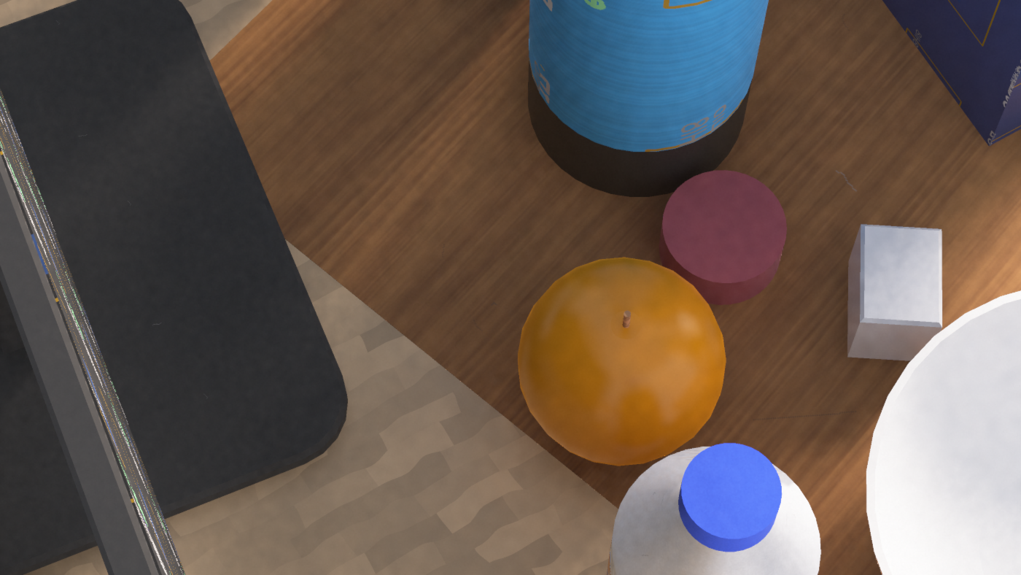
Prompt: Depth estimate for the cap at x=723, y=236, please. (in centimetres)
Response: 91.4cm.

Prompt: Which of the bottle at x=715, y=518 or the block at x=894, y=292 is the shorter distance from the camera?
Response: The bottle.

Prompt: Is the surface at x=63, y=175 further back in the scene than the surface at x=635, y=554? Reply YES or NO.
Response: YES.

